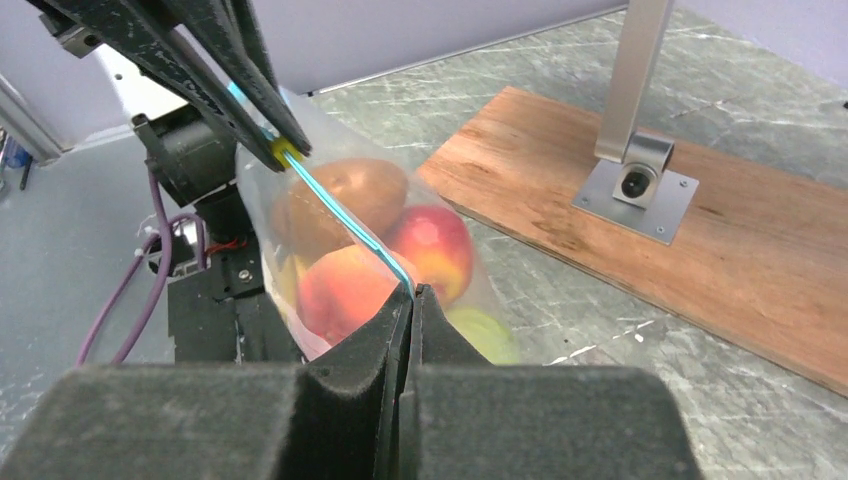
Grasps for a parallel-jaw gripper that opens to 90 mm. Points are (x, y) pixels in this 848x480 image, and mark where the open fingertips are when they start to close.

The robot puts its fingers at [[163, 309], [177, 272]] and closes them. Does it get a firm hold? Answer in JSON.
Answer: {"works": false, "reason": "slips"}

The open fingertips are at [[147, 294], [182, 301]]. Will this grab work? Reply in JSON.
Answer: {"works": true}

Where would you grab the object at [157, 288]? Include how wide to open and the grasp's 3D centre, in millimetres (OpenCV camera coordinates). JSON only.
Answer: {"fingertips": [[139, 303], [184, 311]], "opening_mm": 52, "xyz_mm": [-257, 66, 410]}

